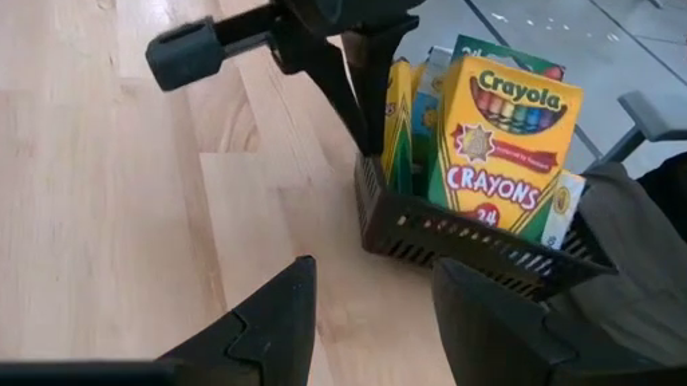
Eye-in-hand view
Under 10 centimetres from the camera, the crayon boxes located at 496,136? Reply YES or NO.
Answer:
NO
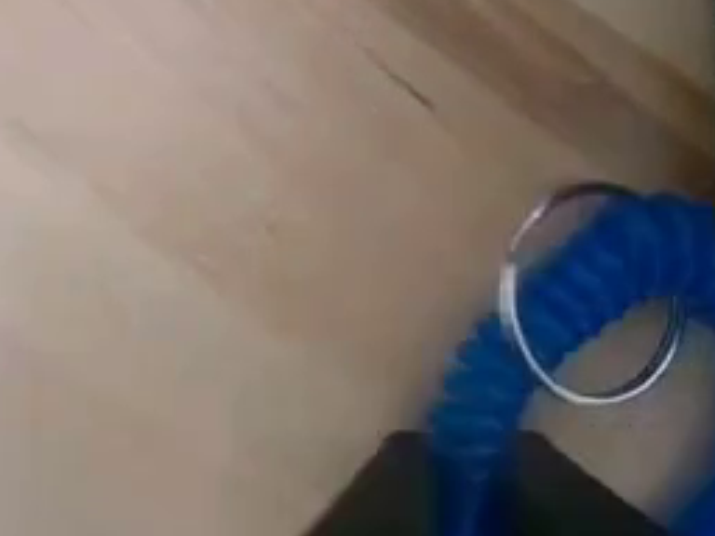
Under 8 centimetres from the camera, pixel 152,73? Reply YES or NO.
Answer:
NO
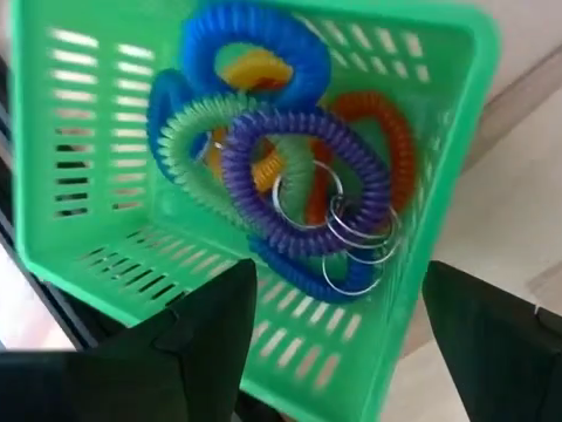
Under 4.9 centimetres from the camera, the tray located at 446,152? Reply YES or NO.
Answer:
NO
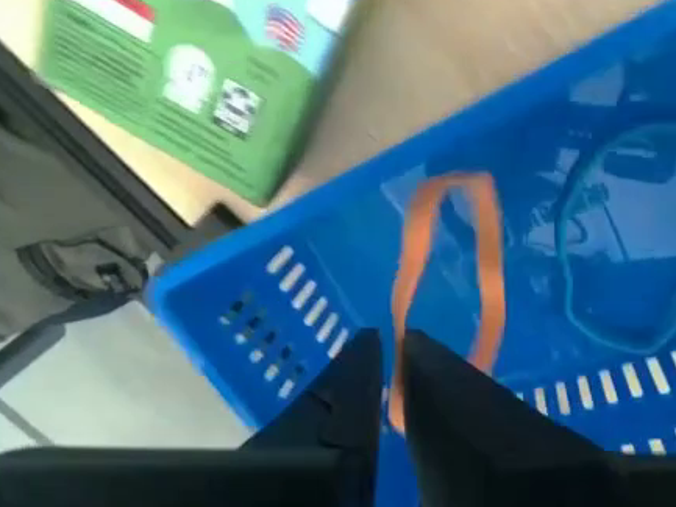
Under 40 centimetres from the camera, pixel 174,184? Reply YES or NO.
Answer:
YES
